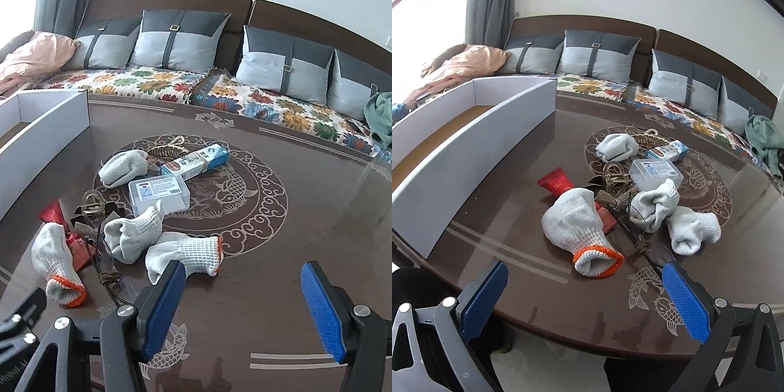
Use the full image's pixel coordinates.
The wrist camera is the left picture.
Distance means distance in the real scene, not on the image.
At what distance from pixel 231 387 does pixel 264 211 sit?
28.5 centimetres

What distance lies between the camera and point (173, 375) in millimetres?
195

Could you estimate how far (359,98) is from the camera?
107.3 centimetres

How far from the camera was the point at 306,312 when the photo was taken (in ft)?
0.835

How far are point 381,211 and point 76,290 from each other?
62.2 centimetres

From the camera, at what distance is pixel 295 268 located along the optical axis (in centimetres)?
30.5

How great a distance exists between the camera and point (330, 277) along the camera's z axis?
0.295 metres

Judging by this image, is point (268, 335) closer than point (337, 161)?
Yes

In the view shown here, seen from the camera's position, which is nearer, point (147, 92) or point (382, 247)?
point (382, 247)

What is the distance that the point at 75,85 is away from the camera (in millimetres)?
1027

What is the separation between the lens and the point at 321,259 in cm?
31.9

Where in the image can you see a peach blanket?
(23, 59)

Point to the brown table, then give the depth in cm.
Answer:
[332, 218], 39.0 cm

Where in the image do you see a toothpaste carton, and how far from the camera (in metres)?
(197,163), 0.429 metres

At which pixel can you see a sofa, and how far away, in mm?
[275, 105], 1010 mm

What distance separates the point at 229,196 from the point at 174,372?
11.67 inches

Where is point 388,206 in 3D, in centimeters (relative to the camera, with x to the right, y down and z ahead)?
(48.8, 2.2, 44.2)

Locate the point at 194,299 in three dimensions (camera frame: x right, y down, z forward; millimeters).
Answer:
(-6, 127, 266)

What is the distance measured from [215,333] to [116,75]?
133.8cm

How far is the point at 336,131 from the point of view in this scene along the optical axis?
3.001 feet

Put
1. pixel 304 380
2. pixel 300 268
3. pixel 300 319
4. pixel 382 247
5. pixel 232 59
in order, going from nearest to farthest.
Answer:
1. pixel 304 380
2. pixel 300 319
3. pixel 300 268
4. pixel 382 247
5. pixel 232 59

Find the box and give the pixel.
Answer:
(12, 157)
